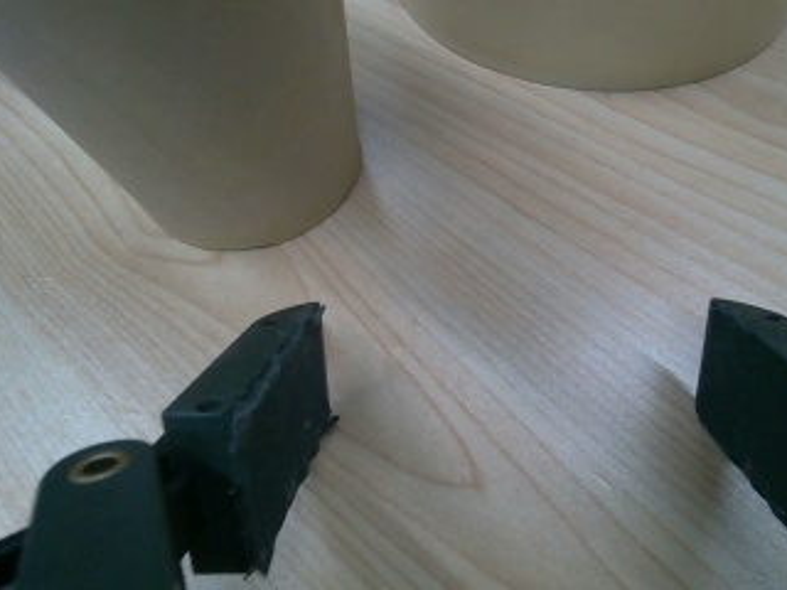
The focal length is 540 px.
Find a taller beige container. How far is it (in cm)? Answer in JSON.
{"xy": [576, 43], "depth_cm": 13.6}
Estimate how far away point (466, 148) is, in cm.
13.7
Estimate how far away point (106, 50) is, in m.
0.073
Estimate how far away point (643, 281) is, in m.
0.118
